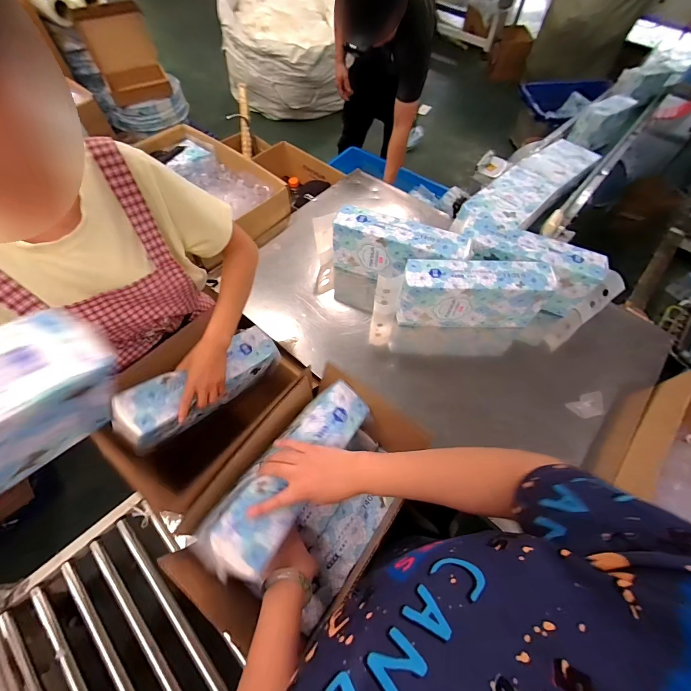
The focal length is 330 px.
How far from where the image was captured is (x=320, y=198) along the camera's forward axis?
1137 millimetres

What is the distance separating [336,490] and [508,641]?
309mm

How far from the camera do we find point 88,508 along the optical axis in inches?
57.93

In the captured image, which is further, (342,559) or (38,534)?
(38,534)

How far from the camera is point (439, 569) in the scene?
292 mm

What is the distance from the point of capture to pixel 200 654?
0.812 metres

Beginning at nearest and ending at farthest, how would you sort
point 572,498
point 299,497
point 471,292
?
point 572,498 → point 299,497 → point 471,292

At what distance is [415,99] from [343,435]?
56.25 inches

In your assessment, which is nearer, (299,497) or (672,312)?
(299,497)

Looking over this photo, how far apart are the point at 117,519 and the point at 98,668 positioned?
0.325 metres

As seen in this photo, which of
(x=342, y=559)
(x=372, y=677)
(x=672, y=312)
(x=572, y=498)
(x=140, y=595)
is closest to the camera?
(x=372, y=677)

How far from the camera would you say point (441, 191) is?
5.299 feet

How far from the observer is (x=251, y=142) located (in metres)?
1.691

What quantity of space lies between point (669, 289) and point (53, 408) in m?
2.551

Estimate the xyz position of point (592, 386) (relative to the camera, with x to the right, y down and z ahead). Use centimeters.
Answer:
(65.9, 11.0, 88.4)

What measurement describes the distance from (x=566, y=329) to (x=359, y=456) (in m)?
0.766

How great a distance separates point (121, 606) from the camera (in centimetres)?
86.6

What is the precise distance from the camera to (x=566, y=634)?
205 millimetres

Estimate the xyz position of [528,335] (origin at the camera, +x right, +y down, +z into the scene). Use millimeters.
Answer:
(538, -30, 975)

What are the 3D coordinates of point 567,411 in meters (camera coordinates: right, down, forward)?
(0.549, 0.163, 0.821)

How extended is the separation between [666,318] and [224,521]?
2.173 metres

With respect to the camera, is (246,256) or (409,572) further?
(246,256)

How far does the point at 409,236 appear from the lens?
32.89 inches
